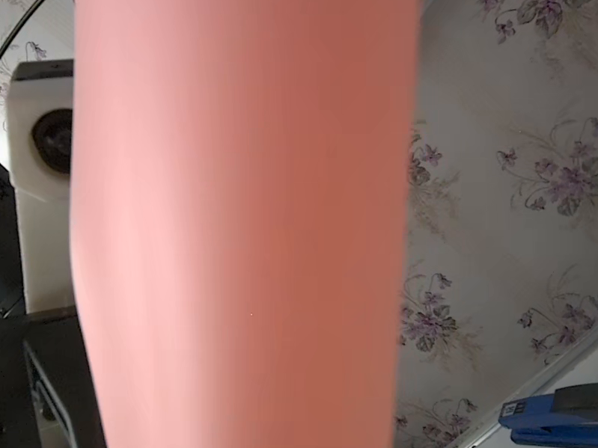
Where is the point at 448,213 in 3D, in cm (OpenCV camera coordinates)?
(18.0, -0.9, 66.3)

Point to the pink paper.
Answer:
[243, 213]

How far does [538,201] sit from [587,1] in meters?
0.202

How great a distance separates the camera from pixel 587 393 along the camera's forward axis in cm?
51.0

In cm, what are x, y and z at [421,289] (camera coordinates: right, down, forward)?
(15.6, 8.3, 69.1)

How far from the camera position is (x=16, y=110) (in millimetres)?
166

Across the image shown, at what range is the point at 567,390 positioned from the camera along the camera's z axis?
1.731 feet

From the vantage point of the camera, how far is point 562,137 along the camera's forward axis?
2.092 ft

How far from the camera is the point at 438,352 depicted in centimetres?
71.5

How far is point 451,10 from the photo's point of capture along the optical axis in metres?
0.598

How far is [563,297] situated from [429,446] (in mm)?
267

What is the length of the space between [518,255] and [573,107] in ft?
0.553

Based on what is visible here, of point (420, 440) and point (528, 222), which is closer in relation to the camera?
point (528, 222)

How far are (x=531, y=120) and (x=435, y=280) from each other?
20.5cm

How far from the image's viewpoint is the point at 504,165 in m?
0.647

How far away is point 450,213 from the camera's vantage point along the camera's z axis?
66.3 centimetres
